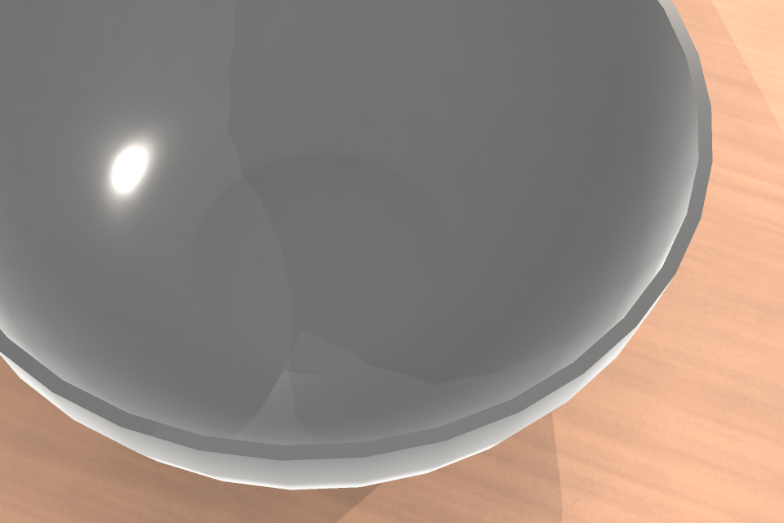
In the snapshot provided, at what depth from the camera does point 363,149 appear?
347 millimetres

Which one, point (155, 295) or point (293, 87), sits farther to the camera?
point (293, 87)

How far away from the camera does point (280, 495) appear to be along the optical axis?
296 millimetres

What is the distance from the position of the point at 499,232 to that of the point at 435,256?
0.018m

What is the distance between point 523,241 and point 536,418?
8.8cm

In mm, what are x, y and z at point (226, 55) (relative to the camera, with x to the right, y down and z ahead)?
(-47, -58, 344)

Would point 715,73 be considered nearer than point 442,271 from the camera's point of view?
No

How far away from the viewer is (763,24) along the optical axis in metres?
0.382

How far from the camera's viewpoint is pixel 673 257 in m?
0.248

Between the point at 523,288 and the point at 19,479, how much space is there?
134 millimetres

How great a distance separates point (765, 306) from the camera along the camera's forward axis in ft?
1.075

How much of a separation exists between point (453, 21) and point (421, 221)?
5.7 centimetres

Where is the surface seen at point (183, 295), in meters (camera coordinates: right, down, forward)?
(-0.055, 0.009, 0.320)

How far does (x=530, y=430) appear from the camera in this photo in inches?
12.08

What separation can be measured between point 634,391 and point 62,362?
142mm

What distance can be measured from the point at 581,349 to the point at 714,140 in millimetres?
112

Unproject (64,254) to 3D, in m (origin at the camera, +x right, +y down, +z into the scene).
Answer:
(-0.082, -0.002, 0.305)

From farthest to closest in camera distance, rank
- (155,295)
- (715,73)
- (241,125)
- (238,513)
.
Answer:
(715,73) > (241,125) > (155,295) > (238,513)

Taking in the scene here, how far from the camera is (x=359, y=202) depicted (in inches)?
13.30

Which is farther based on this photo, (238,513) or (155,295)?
(155,295)

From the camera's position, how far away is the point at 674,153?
0.282 m

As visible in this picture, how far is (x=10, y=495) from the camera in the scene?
0.295 m

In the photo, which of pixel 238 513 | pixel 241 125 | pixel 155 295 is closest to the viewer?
pixel 238 513
